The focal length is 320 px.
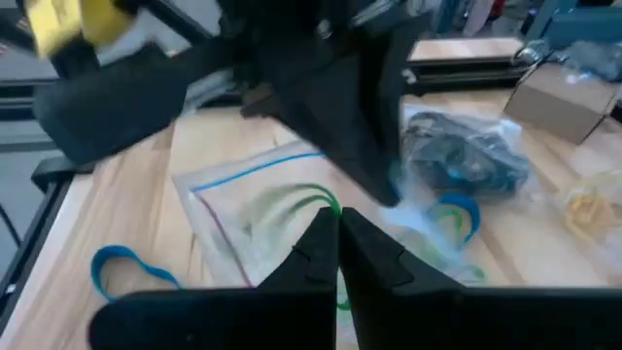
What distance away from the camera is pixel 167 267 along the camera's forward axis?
0.897 feet

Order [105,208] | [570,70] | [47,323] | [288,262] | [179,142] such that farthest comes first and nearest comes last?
[570,70] > [179,142] > [105,208] > [47,323] > [288,262]

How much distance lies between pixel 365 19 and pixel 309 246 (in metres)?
0.088

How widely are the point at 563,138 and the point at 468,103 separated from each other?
13.1 cm

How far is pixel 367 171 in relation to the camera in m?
0.134

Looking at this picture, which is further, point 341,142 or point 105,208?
point 105,208

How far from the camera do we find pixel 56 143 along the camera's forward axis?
74 mm

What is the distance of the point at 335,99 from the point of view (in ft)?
0.379

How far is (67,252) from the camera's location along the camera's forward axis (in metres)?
0.278

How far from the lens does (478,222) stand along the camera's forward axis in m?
0.317

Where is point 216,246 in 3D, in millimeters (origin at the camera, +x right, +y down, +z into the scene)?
(-86, 66, 291)

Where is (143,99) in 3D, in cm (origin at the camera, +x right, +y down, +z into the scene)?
(-4.3, -2.0, 8.1)

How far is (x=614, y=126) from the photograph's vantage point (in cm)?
46.2

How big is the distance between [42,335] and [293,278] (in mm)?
277

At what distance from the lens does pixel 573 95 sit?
1.365 feet

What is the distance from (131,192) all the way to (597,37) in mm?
1527
